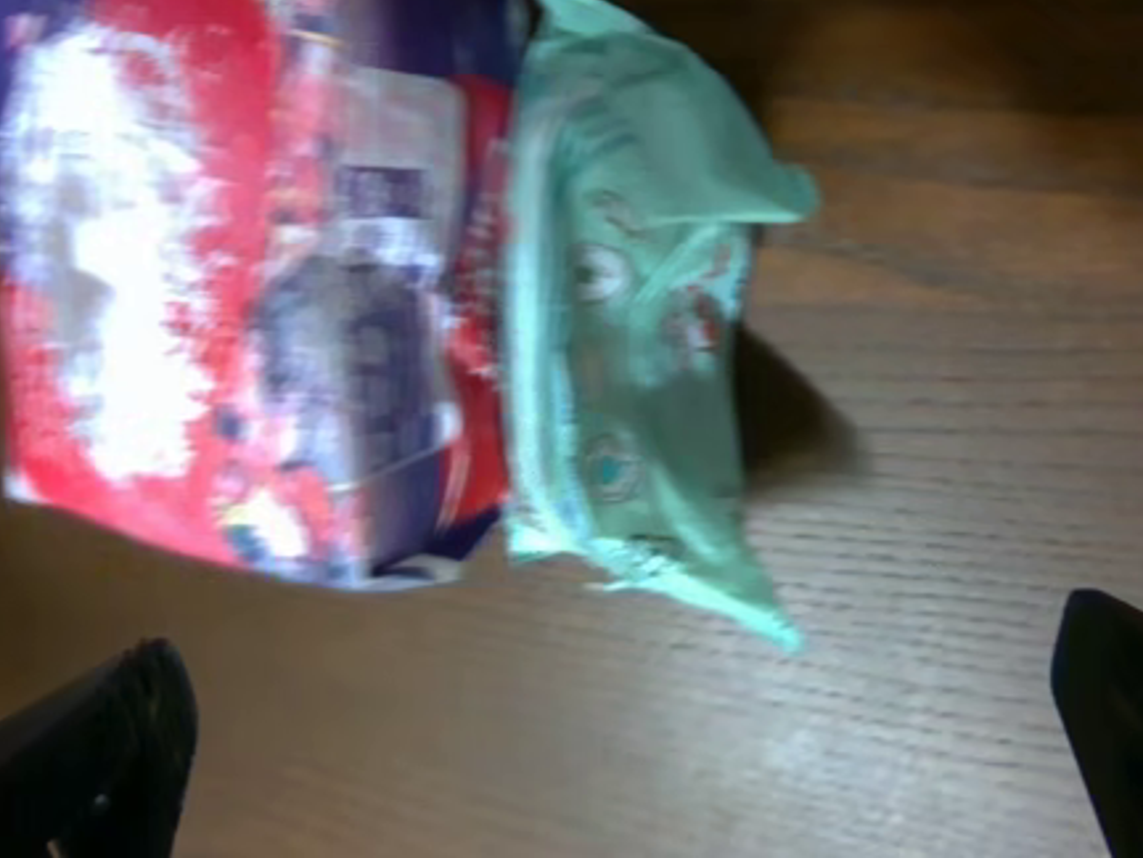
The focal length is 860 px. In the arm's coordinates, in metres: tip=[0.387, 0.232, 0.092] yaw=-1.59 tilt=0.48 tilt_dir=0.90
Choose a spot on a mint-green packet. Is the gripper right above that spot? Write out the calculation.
Mint-green packet: at (646, 173)
Spot straight below the gripper: (739, 520)
Offset right in the image ≈ -0.013 m
Offset up in the image ≈ 0.061 m
Image right, in the arm's axes = (cos(yaw), sin(yaw)) = (cos(-1.59), sin(-1.59)) = (-0.019, -1.000)
Image up, in the arm's axes = (-sin(yaw), cos(yaw)) = (1.000, -0.019)
Move = offset right × image right + offset up × image up = -0.013 × (-0.019, -1.000) + 0.061 × (1.000, -0.019) = (0.061, 0.012) m
Goal = tip + move = (0.387, 0.232) + (0.061, 0.012) = (0.448, 0.244) m
Length of the move = √(0.061² + 0.012²) = 0.062 m
Lined up (within 0.02 m)? 0.062 ≥ 0.02, so no
